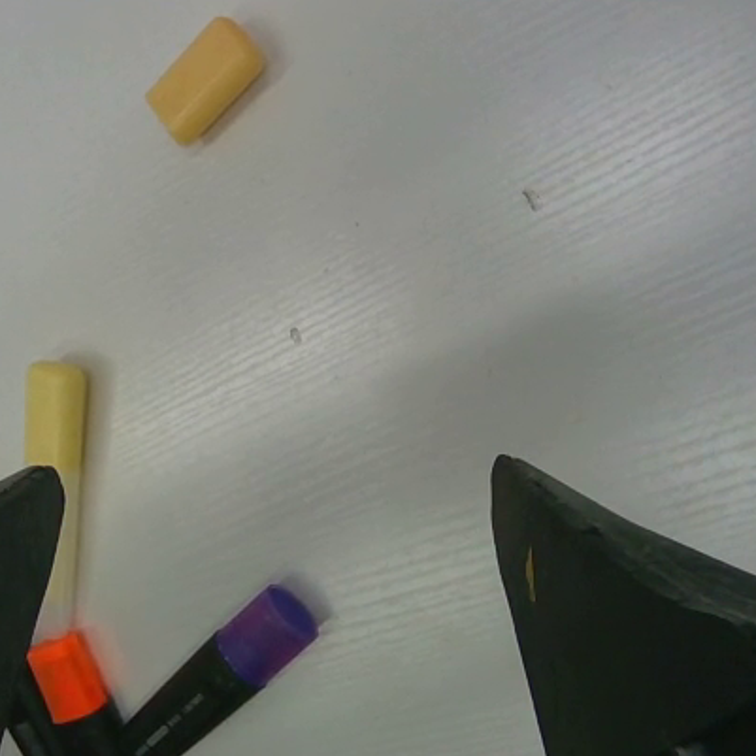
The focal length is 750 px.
Input: what is distance of the pale yellow pen seen at (55,402) to the camera
Give it in centimetres.
Output: 28.7
Input: How wide is the orange cap seen at (63,666), for grasping purposes in centimetres?
Output: 2.7
